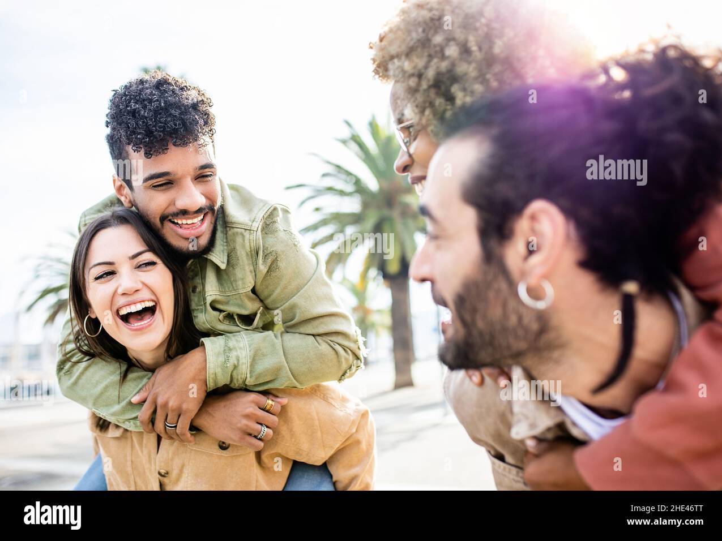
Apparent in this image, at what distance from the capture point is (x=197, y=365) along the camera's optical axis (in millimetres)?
2395

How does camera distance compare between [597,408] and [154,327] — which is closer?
[597,408]

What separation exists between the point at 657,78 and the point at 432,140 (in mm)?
673

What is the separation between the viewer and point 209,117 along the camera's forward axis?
102 inches

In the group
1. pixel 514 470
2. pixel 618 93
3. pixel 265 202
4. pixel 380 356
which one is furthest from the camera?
pixel 380 356

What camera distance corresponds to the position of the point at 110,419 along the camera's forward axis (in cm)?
255

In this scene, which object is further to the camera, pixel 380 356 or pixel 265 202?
pixel 380 356

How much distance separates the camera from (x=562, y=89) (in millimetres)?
1760

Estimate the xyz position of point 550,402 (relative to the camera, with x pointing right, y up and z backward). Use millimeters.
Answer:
(573, -400, -1941)

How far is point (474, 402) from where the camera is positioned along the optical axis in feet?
7.39

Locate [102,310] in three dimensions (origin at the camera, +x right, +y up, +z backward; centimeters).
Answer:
(-98, -15, -244)

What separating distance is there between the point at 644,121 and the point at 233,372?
1.61 meters

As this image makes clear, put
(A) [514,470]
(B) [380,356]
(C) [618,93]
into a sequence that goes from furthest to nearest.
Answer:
(B) [380,356] > (A) [514,470] > (C) [618,93]

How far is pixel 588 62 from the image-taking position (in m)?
1.85

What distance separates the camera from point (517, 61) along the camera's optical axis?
1.85 metres

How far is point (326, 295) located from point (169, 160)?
31.0 inches

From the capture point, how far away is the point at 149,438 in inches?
102

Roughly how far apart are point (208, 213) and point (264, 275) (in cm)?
33

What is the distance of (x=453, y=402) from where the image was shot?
92.8 inches

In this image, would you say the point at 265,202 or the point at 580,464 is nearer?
the point at 580,464

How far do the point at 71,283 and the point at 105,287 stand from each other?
208 millimetres

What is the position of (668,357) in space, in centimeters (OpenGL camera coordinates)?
(83, -24, -174)

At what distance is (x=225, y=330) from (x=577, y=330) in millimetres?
1368
